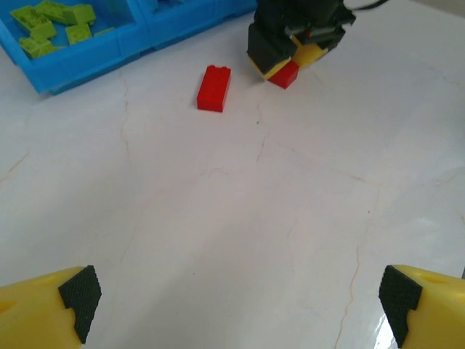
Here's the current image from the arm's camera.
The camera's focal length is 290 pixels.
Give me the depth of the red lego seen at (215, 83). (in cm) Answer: about 35.3 centimeters
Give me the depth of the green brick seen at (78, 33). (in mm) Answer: about 411 millimeters
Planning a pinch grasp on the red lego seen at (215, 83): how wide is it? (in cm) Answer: about 3.3 centimeters
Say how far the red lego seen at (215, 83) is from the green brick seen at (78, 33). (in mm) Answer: about 232 millimeters
